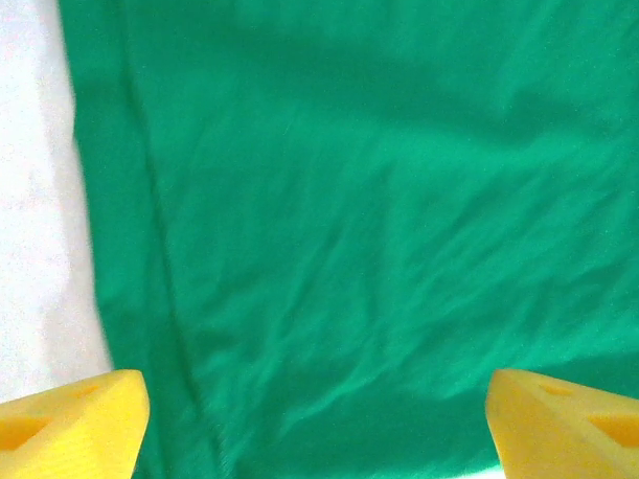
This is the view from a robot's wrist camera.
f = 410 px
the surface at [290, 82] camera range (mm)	175
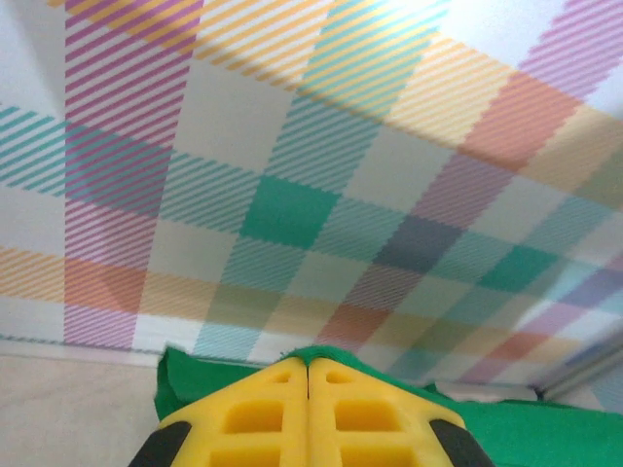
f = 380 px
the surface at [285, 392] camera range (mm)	72
